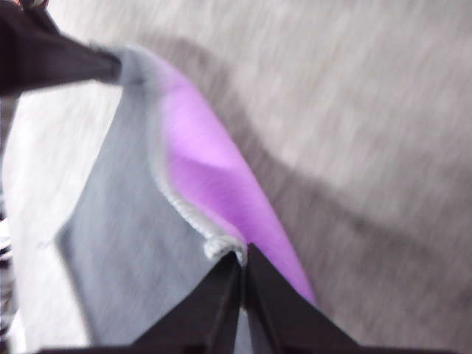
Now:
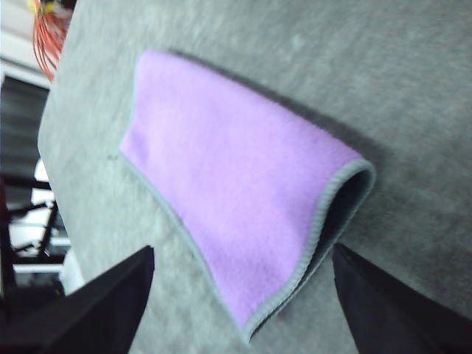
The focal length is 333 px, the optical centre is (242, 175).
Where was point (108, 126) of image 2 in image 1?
[52, 197]
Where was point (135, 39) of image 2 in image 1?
[79, 110]
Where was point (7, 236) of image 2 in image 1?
out of view
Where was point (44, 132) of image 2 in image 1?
[5, 167]
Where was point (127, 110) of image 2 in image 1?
[67, 188]
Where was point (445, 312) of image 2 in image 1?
on the gripper
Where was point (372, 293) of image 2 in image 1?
on the gripper
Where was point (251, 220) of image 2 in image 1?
out of view
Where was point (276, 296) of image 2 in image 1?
out of view
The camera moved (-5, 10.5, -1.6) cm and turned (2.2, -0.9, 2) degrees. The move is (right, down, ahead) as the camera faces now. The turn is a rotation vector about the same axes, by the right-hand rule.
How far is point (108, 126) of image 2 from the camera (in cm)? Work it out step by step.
Match in image 1: (52, 197)
Lens distortion: small
With the camera's turn undone = (52, 197) rotated by (-2.2, 0.9, -2) degrees = (59, 216)
Parallax in y = 216 - 126 = 90 px
Pixels from centre = 216 - 175 = 41 px
Depth = (focal length * move down - pixels from centre * move ahead) / parallax = (333 * 10.5 - 41 * (-1.6)) / 90 = (3496.5 - (-65.6)) / 90 = 3562.1 / 90 = 39.6 cm
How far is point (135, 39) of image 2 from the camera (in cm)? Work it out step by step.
Match in image 1: (79, 110)
Lens distortion: small
With the camera's turn undone = (79, 110) rotated by (-2.2, 0.9, -2) degrees = (85, 129)
Parallax in y = 129 - 39 = 90 px
Pixels from centre = 129 - 175 = -46 px
Depth = (focal length * move down - pixels from centre * move ahead) / parallax = (333 * 10.5 - (-46) * (-1.6)) / 90 = (3496.5 - 73.6) / 90 = 3422.9 / 90 = 38.0 cm
